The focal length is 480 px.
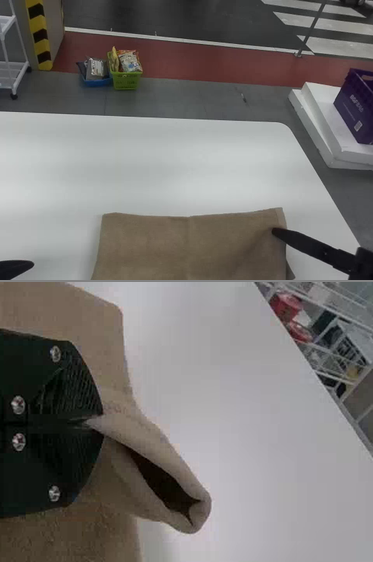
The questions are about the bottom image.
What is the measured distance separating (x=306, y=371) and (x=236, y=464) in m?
0.321

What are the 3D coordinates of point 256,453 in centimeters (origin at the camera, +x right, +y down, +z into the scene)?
(7.7, 3.5, 52.0)

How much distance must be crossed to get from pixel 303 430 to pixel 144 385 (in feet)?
0.713

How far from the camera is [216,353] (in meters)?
0.656

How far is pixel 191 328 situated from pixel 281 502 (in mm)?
306

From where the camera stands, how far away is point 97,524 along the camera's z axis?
0.316 metres

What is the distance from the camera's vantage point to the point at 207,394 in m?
0.565

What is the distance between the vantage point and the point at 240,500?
17.72 inches

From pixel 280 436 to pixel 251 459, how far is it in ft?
0.264

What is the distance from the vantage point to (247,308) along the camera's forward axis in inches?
32.99

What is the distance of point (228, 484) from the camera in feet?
1.510

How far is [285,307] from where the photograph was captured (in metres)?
1.784

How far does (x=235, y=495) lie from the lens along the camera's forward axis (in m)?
0.452

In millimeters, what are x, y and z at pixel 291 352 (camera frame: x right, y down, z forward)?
(175, -116, 785)

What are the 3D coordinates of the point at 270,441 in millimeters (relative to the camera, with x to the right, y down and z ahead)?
(98, 23, 552)

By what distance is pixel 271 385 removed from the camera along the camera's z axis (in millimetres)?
658

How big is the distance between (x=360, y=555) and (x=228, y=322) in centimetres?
42.0
